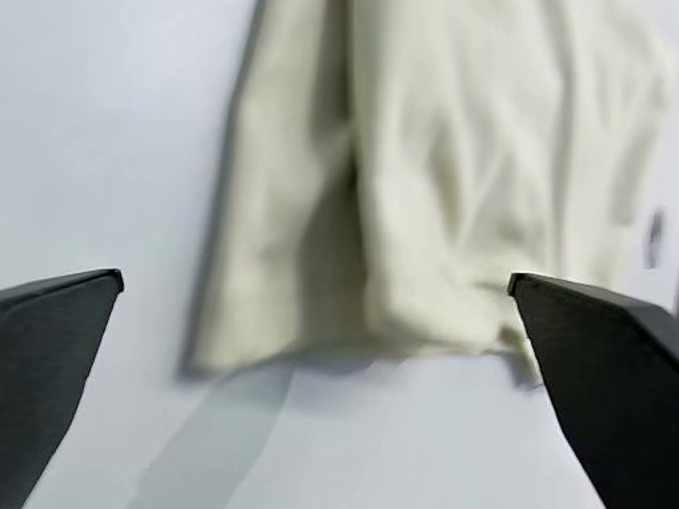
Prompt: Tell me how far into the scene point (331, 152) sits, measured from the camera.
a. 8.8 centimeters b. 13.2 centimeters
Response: b. 13.2 centimeters

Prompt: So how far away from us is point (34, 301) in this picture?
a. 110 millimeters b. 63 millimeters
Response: b. 63 millimeters

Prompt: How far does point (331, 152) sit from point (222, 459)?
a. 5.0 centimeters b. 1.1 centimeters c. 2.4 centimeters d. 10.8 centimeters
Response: d. 10.8 centimeters

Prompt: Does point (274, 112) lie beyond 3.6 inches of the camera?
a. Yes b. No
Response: a. Yes

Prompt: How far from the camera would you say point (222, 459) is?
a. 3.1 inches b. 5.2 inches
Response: b. 5.2 inches

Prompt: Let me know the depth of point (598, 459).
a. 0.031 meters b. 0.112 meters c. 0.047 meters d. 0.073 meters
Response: d. 0.073 meters

